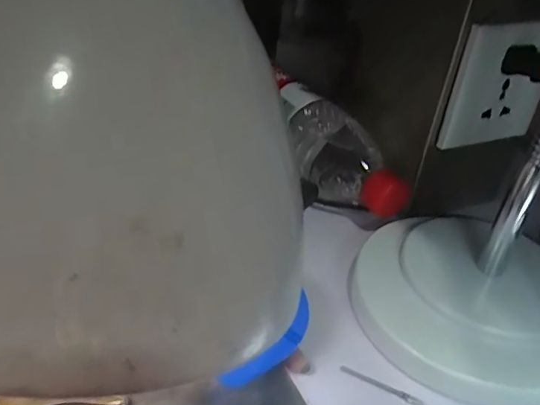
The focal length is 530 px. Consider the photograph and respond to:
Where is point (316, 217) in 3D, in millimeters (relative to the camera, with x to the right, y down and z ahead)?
(35, 11, 407)

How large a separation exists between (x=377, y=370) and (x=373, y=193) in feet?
0.425

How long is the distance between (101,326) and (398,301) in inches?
10.25

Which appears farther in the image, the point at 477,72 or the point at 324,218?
the point at 324,218

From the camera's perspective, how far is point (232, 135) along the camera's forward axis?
4.59 inches

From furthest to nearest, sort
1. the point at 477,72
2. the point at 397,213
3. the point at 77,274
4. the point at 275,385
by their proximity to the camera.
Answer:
the point at 397,213 → the point at 477,72 → the point at 275,385 → the point at 77,274

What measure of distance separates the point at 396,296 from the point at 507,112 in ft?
0.557

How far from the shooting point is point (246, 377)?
0.857ft

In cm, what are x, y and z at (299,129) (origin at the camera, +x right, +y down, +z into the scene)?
(2.5, -6.0, 43.8)

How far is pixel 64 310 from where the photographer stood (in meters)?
0.076

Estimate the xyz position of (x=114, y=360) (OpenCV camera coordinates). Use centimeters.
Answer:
(-2.3, 2.4, 8.0)

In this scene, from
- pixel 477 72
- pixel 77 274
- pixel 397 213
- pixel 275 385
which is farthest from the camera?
pixel 397 213

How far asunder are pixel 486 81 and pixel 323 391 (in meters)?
0.225

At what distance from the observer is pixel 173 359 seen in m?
0.087

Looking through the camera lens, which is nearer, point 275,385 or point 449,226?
point 275,385

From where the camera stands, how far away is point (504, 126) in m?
0.391

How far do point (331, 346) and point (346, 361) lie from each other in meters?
0.013

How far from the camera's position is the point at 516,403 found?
0.917 ft

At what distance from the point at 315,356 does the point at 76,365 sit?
23.1cm

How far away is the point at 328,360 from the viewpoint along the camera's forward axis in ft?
0.959

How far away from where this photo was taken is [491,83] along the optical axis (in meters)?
0.355

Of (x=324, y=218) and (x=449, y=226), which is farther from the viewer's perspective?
(x=324, y=218)

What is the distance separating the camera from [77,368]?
7.8cm
